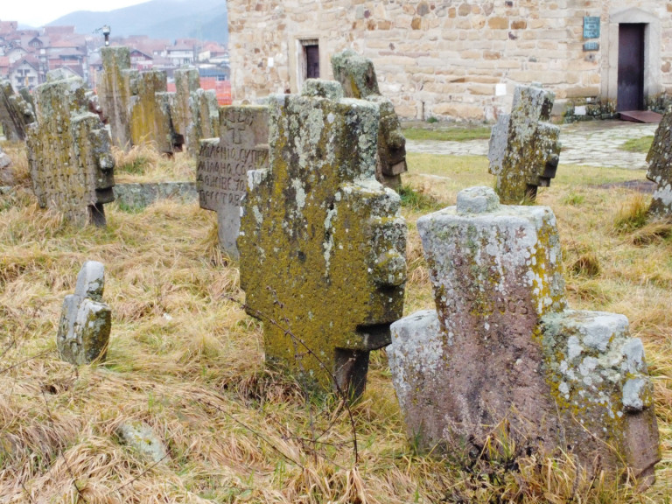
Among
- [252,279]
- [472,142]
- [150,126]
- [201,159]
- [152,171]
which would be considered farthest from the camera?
[472,142]

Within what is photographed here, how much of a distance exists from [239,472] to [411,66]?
1579 centimetres

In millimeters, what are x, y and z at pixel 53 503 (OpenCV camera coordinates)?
(-964, 860, 2898)

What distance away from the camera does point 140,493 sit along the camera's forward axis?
117 inches

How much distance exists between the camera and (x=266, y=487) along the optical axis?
119 inches

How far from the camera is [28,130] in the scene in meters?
8.03

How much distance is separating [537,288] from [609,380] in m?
0.38

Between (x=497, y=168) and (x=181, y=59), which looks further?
(x=181, y=59)

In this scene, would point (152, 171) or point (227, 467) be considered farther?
point (152, 171)

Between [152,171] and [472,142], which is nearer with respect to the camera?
[152,171]

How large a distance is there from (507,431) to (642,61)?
636 inches

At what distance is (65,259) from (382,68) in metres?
12.9

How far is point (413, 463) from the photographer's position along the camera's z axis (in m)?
3.31

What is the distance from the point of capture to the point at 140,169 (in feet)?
34.8

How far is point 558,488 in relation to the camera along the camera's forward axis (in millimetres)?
2776

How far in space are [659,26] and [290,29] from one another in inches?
327

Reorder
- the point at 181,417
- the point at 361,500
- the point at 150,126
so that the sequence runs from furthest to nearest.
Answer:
the point at 150,126 → the point at 181,417 → the point at 361,500

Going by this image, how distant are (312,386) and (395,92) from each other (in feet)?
49.1

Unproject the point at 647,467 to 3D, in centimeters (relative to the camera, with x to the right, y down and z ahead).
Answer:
(104, 72, 283)

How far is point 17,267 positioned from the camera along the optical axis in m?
6.50

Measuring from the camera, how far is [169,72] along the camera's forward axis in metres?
45.7

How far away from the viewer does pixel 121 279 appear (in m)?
6.45

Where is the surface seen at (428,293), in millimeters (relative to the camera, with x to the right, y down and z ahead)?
(632, 284, 5826)
